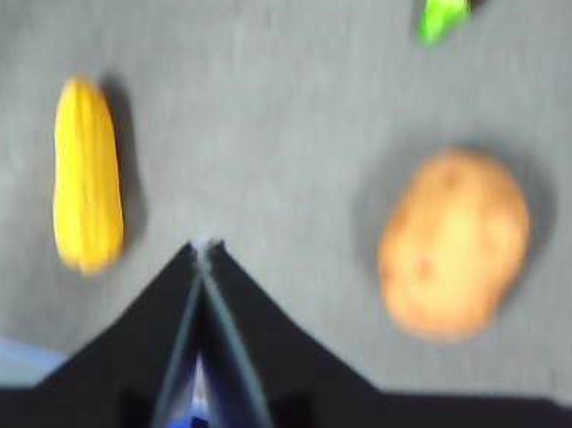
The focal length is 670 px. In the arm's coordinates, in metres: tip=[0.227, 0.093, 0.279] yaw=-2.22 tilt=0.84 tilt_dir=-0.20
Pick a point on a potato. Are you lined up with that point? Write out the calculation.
Potato: at (456, 242)
Spot straight below the gripper: (424, 339)
Error right in the image: about 0.028 m
Error up in the image: about 0.039 m
Image right, in the arm's axes = (cos(yaw), sin(yaw)) = (cos(-2.22), sin(-2.22)) = (-0.605, -0.797)
Image up, in the arm's axes = (-sin(yaw), cos(yaw)) = (0.797, -0.605)
Move = error right * image right + error up * image up = 0.028 * (-0.605, -0.797) + 0.039 * (0.797, -0.605) = (0.014, -0.046) m
Goal = tip + move = (0.227, 0.093) + (0.014, -0.046) = (0.241, 0.047) m
Distance to move = sqrt(0.014^2 + (-0.046)^2) = 0.048 m
Lined up (within 0.02 m)? 0.048 >= 0.02, so no
